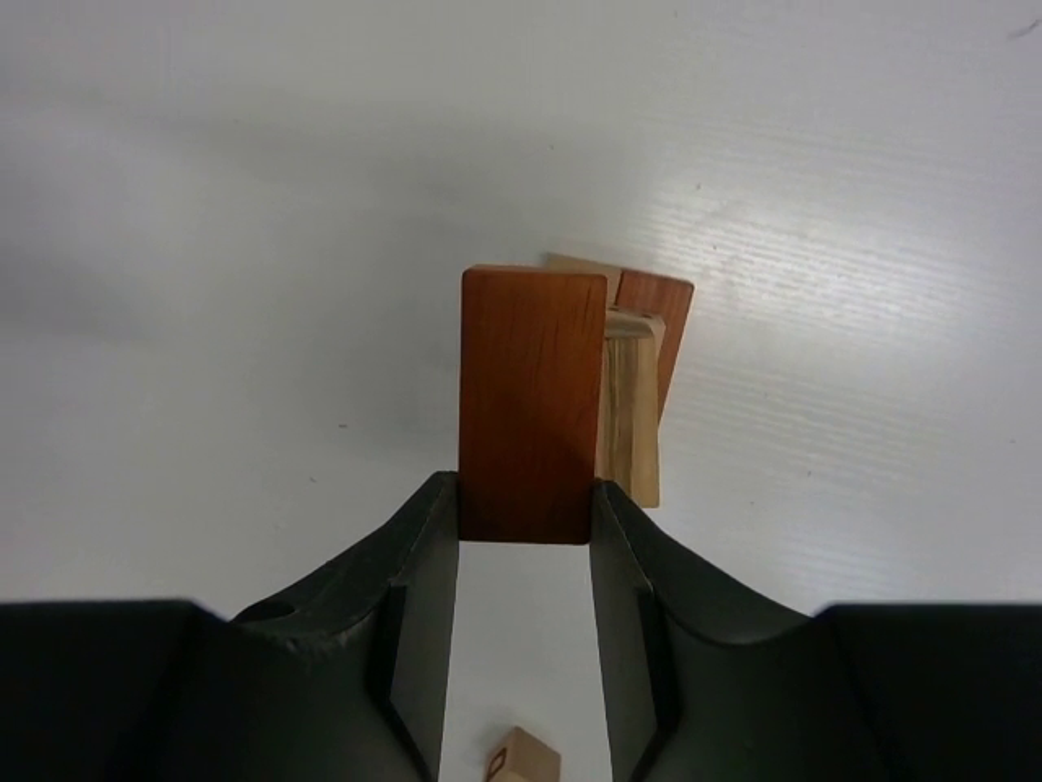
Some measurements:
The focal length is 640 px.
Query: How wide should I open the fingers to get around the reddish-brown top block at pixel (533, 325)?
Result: 2.9 centimetres.
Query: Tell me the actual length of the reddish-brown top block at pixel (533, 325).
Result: 5.9 centimetres.
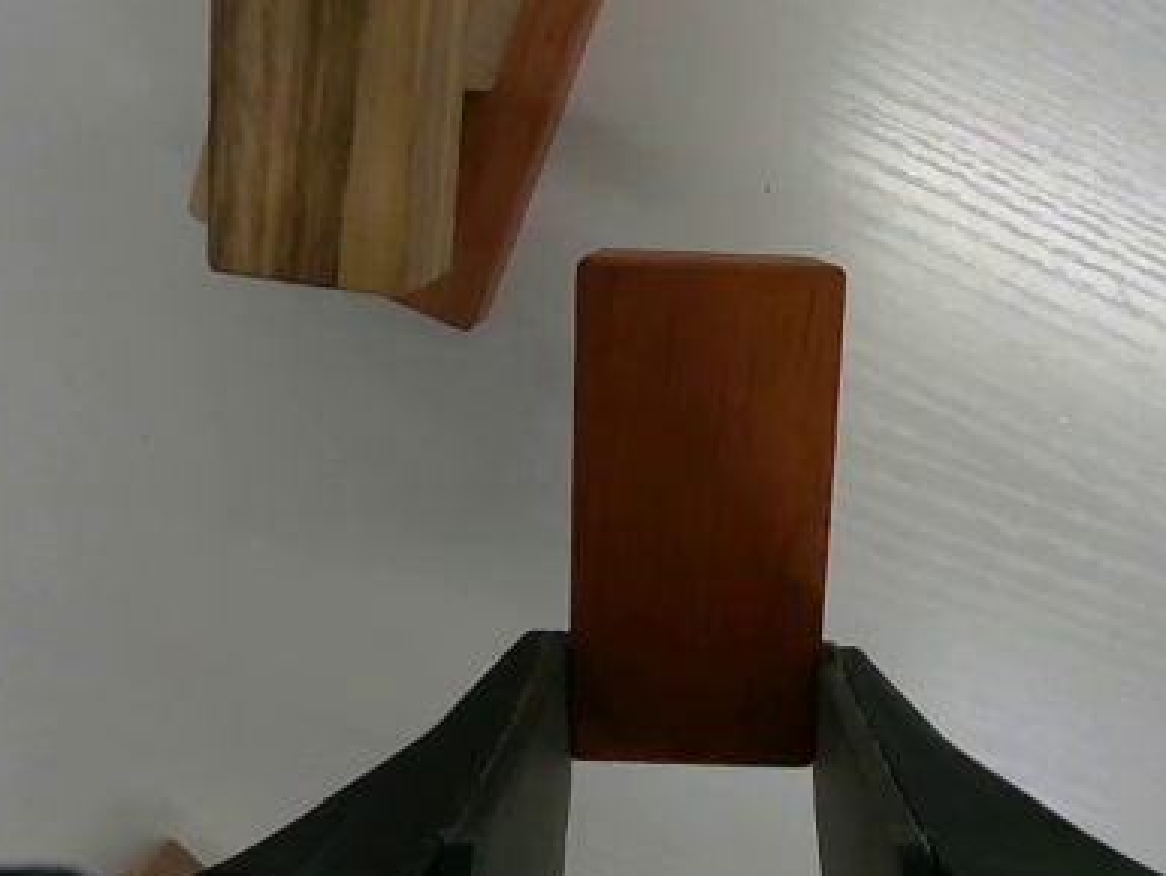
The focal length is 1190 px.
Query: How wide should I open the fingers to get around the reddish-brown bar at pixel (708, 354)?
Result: 2.9 centimetres.
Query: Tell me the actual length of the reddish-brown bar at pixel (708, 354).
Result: 6.0 centimetres.
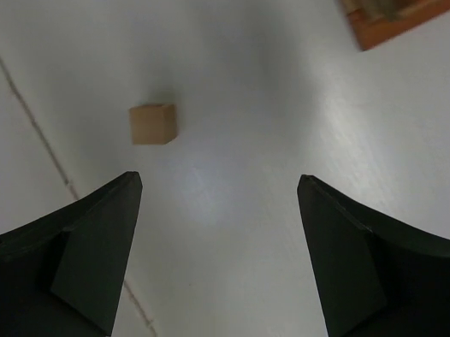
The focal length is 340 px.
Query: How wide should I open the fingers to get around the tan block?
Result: 4.0 centimetres.
